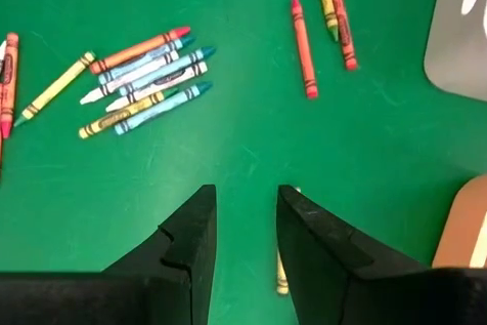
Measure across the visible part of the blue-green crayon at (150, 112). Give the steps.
Actual size ≈ 9.1 cm
Endpoints: (114, 131), (210, 83)
Apparent size = √((210 − 114)² + (131 − 83)²) = 107 px
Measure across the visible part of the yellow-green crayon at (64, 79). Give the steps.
Actual size ≈ 9.2 cm
Endpoints: (14, 126), (93, 54)
Apparent size = √((93 − 14)² + (126 − 54)²) = 107 px
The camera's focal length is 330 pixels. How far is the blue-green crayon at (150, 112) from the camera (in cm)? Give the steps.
Distance = focal length × actual size ÷ apparent size = 330 × 9.1 ÷ 107 = 28.1 cm
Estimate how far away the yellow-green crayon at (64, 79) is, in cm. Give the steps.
Distance = focal length × actual size ÷ apparent size = 330 × 9.2 ÷ 107 = 28.4 cm
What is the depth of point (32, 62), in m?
0.29
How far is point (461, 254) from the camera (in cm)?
22.1
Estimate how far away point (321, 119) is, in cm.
28.1
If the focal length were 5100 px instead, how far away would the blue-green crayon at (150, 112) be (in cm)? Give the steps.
Distance = focal length × actual size ÷ apparent size = 5100 × 9.1 ÷ 107 = 433.7 cm
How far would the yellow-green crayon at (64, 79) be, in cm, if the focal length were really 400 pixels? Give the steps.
Distance = focal length × actual size ÷ apparent size = 400 × 9.2 ÷ 107 = 34.4 cm
